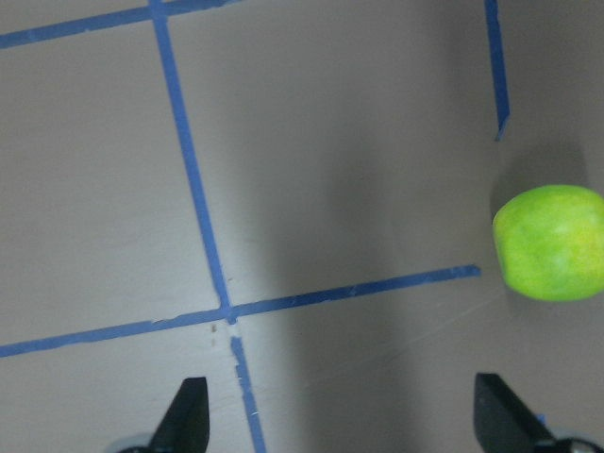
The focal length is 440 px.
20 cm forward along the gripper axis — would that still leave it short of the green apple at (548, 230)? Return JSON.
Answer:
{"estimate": false}
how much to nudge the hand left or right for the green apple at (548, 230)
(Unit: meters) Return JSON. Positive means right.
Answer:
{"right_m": 0.150}
